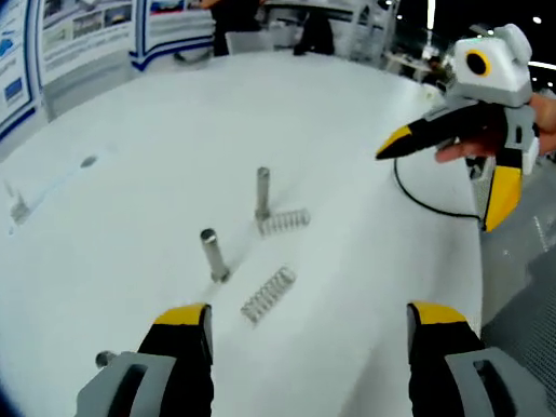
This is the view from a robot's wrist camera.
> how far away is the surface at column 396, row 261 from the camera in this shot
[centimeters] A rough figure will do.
About 20 centimeters
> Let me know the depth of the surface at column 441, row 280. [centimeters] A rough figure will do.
About 19 centimeters
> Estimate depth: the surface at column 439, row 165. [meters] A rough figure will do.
About 0.35 meters
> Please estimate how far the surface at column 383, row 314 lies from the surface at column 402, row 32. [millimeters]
About 5444 millimeters
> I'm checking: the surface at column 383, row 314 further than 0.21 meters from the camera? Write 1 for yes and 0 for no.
0
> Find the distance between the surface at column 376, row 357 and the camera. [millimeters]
About 139 millimeters
